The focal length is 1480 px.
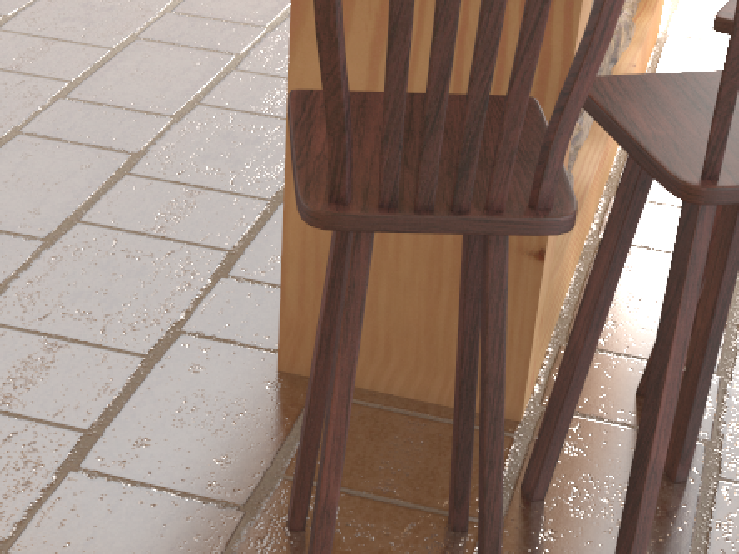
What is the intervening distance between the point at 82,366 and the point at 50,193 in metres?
0.84

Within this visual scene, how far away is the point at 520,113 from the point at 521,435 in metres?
1.25

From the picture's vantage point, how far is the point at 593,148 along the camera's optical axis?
12.5 feet

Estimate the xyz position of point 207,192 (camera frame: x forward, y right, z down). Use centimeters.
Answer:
(391, -43, -22)

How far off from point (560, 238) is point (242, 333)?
75cm

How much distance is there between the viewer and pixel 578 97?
6.24ft

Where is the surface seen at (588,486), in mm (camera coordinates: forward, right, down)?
(2886, 430, 412)

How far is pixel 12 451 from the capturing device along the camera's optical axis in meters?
2.87

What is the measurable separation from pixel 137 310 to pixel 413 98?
1254 mm

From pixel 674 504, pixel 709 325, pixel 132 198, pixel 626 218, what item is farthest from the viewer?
pixel 132 198

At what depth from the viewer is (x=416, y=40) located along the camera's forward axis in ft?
9.01

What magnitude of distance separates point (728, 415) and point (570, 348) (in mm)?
652

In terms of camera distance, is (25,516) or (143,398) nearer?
(25,516)

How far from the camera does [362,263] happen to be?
6.88 ft

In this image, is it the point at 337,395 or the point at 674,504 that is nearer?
the point at 337,395

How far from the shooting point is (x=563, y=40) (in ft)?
8.75

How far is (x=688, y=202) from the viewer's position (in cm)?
212

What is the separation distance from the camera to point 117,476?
2.82 metres

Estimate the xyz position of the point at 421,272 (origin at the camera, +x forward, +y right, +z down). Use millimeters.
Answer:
(2967, 105, -9)

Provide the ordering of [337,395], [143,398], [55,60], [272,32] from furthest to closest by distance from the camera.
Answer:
1. [272,32]
2. [55,60]
3. [143,398]
4. [337,395]

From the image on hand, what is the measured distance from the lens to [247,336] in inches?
130

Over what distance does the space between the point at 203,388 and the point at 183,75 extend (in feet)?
5.70

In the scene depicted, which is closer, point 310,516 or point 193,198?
point 310,516
